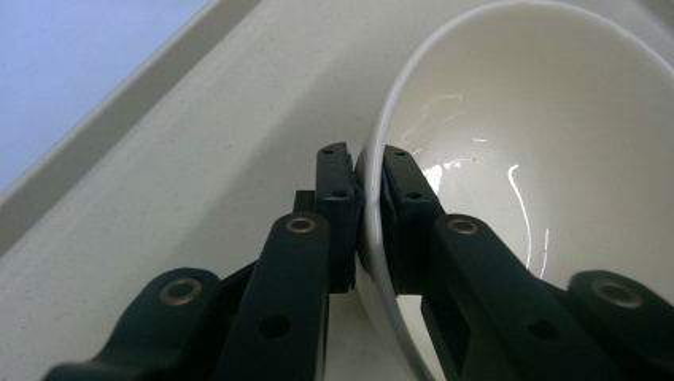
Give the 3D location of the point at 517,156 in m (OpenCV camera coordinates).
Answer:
(0.072, -0.014, 0.137)

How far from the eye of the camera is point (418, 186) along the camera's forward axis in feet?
0.263

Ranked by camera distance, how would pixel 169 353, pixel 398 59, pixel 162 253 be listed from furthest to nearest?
pixel 398 59 → pixel 162 253 → pixel 169 353

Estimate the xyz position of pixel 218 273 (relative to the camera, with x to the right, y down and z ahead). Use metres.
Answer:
(-0.043, 0.031, 0.126)

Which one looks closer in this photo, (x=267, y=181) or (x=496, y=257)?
(x=496, y=257)

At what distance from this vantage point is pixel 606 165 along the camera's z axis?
0.393 feet

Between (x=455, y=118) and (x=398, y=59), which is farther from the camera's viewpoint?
(x=398, y=59)

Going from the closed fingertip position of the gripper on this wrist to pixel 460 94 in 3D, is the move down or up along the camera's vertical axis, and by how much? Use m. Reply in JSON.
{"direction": "up", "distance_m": 0.028}

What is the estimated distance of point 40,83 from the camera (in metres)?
0.125

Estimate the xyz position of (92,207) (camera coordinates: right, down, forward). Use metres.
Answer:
(-0.086, 0.006, 0.120)

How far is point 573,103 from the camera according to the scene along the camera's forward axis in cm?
11.4

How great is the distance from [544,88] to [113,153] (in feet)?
0.496

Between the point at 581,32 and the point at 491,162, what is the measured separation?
55 mm

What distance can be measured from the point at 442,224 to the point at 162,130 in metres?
0.110

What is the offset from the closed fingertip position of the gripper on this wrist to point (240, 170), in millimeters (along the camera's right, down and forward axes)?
(-42, -3, 27)

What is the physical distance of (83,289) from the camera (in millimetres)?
115

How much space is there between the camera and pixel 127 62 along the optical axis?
0.439 feet

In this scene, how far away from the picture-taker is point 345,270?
0.258 ft

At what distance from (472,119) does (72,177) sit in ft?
0.469

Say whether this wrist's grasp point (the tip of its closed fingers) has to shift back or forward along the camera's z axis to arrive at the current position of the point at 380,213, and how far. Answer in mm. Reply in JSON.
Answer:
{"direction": "back", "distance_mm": 22}

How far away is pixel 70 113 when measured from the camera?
12.6cm

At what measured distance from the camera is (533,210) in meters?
0.145

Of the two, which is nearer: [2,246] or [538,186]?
[2,246]

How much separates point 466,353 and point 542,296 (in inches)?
0.66

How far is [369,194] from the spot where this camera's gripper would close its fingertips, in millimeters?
24

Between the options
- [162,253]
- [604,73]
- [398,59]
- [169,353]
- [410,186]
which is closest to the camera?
[169,353]
